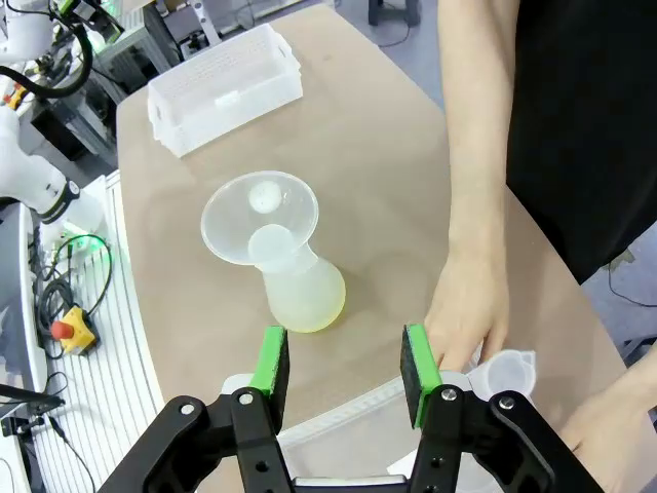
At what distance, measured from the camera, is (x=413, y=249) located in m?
0.502

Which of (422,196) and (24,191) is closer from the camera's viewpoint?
(422,196)

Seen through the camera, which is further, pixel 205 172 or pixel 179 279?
pixel 205 172

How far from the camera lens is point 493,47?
320 mm

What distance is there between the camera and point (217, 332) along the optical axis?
500mm

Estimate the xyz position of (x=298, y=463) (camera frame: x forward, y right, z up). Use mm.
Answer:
(410, -41, -263)

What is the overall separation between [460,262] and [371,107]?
0.384 m

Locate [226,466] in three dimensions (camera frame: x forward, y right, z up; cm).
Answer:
(41.9, -13.8, -28.2)

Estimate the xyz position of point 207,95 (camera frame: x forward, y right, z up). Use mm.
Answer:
(733, -270, 343)

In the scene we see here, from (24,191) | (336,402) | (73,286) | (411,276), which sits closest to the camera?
(336,402)

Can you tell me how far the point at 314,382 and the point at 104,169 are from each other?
6.951 feet

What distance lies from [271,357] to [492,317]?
28.2cm

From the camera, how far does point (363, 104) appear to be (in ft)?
2.056

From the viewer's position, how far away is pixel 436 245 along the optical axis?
498 millimetres

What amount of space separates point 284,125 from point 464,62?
37.9 centimetres

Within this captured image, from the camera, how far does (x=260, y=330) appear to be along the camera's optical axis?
19.37 inches

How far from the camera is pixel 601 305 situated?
1.179m

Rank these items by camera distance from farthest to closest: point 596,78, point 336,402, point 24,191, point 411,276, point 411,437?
point 24,191 > point 411,276 > point 336,402 > point 411,437 > point 596,78

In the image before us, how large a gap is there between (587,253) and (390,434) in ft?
1.331

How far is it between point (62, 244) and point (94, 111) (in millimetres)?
1474

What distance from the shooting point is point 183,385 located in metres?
0.475

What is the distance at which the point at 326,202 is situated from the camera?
1.823 ft

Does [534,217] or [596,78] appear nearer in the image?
[596,78]
